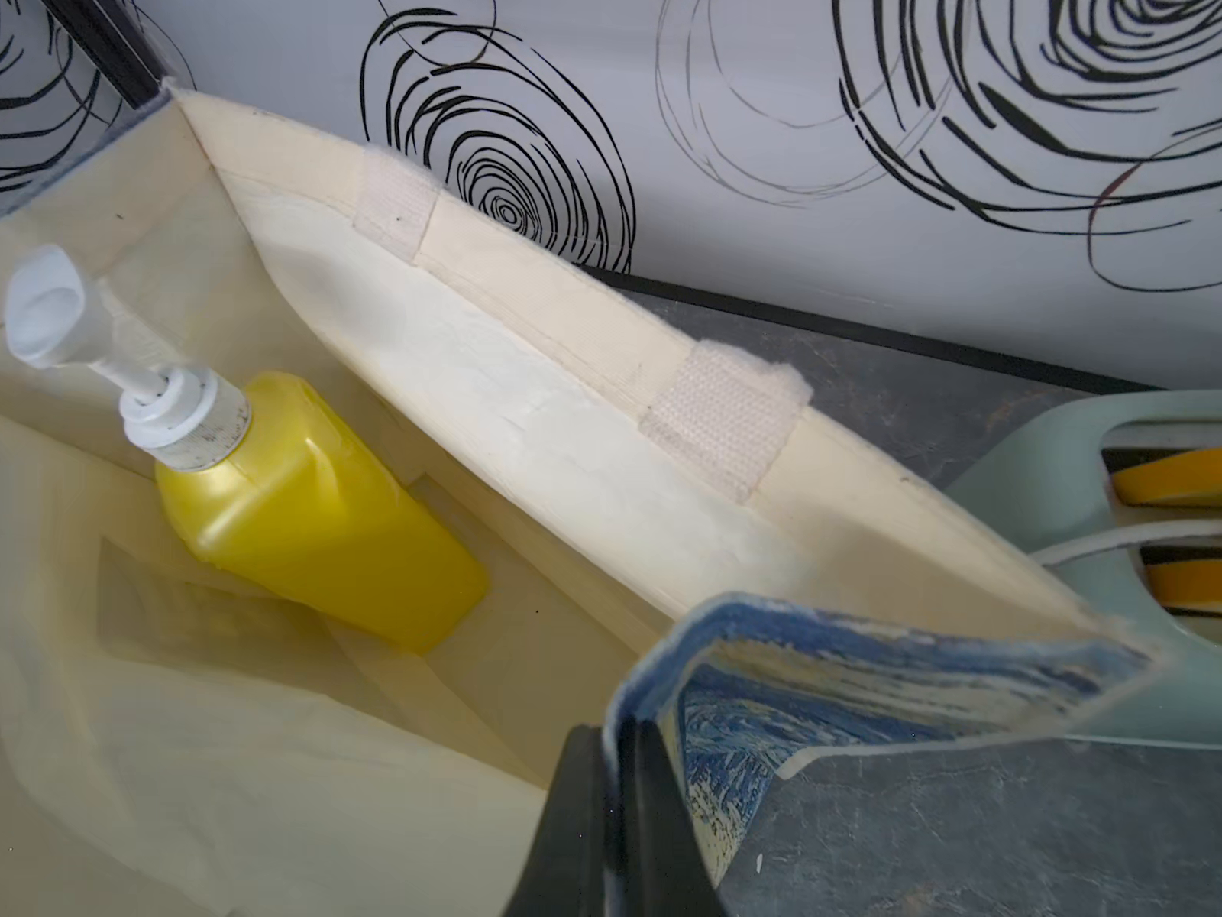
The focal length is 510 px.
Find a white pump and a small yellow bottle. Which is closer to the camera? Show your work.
White pump: pixel (184, 412), depth: about 18.1 cm
Small yellow bottle: pixel (286, 504), depth: about 20.4 cm
Depths: 18.1 < 20.4
Closer: white pump
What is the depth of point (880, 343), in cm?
47.1
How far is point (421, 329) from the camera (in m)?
0.202
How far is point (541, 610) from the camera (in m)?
0.367
